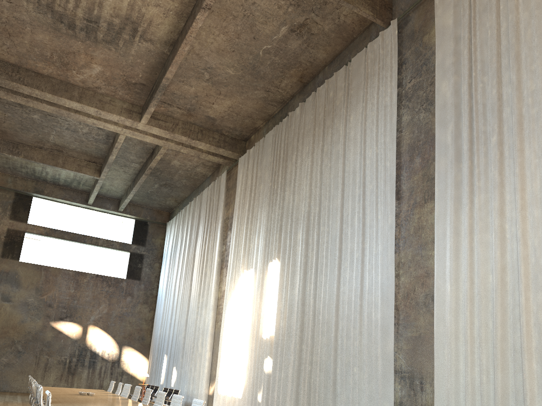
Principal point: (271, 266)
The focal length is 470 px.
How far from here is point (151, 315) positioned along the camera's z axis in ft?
75.7

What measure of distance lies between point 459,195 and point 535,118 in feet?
4.76

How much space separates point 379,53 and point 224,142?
7.18 metres

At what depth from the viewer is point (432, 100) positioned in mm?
8315

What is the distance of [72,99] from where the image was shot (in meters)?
13.6

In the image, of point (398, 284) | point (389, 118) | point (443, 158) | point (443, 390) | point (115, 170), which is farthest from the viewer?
point (115, 170)

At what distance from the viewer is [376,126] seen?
9.35 metres

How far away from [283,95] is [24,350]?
613 inches

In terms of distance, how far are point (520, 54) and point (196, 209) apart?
1450 cm

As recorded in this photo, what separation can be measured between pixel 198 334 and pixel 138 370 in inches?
295

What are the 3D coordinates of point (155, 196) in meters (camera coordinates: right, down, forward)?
(-5.44, -3.29, 21.99)

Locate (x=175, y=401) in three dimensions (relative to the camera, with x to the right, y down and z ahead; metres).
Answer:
(-1.49, 2.12, 7.25)

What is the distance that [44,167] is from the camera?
19787 mm

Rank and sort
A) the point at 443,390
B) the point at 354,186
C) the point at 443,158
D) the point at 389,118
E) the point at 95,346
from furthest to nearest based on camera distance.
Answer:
the point at 95,346
the point at 354,186
the point at 389,118
the point at 443,158
the point at 443,390

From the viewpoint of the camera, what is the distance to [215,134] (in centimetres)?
1571

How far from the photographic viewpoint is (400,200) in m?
8.58

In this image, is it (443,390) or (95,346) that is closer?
(443,390)

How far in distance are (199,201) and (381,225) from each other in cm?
1190

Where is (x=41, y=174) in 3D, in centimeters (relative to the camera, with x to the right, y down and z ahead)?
(-1013, -404, 2048)

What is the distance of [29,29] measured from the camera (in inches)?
456

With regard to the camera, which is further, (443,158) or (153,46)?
(153,46)

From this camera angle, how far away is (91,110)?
14.0 m

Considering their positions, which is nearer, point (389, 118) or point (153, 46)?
point (389, 118)
